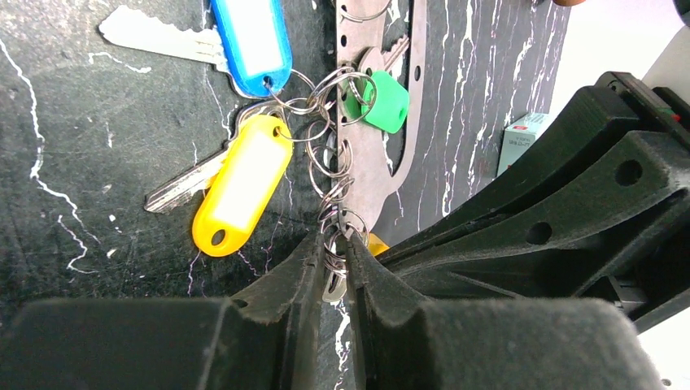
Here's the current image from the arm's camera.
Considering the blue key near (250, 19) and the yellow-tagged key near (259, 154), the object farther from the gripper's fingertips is the blue key.
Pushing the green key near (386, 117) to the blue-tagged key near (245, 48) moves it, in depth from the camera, closer
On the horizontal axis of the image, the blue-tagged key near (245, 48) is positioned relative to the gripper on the left.
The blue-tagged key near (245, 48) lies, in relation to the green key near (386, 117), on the left side of it in the image.
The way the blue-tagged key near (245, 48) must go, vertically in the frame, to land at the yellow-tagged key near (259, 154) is down.
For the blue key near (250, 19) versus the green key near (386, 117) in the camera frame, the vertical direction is up.
